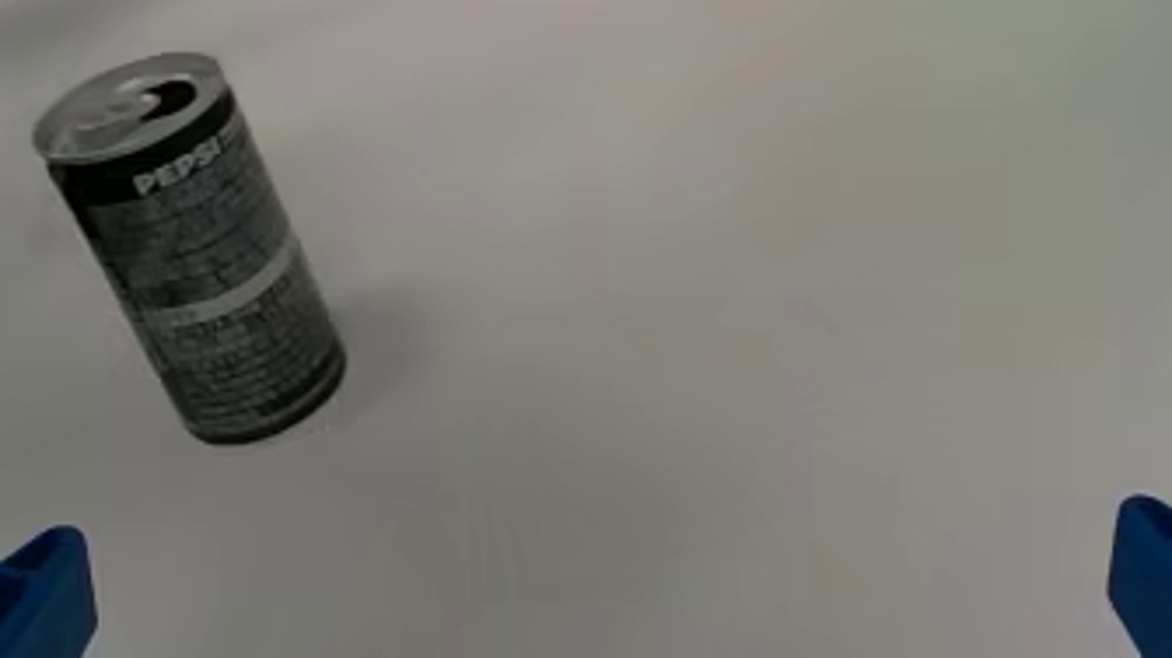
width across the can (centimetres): 4.9
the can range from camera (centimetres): 35.7
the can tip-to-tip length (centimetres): 11.2
